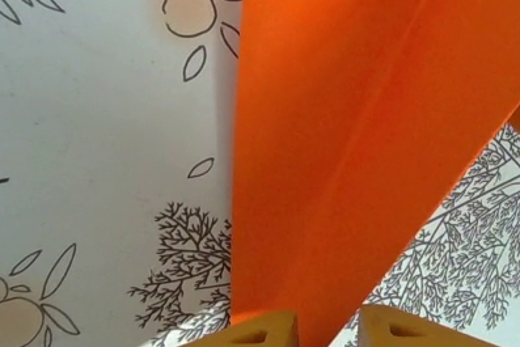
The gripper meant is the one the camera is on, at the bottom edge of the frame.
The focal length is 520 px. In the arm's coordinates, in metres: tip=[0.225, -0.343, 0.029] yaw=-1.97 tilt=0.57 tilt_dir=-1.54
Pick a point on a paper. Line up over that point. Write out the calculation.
Paper: at (350, 114)
Spot straight below the gripper: (317, 321)
Offset right in the image ≈ 0.014 m
Offset up in the image ≈ 0.036 m
Image right, in the arm's axes = (cos(yaw), sin(yaw)) = (cos(-1.97), sin(-1.97)) = (-0.389, -0.921)
Image up, in the arm's axes = (-sin(yaw), cos(yaw)) = (0.921, -0.389)
Move = offset right * image right + offset up * image up = 0.014 * (-0.389, -0.921) + 0.036 * (0.921, -0.389) = (0.028, -0.027) m
Target = tip + move = (0.225, -0.343) + (0.028, -0.027) = (0.253, -0.370) m
Length of the move = sqrt(0.028^2 + (-0.027)^2) = 0.039 m
Lined up already (within 0.02 m)? 0.039 >= 0.02, so no
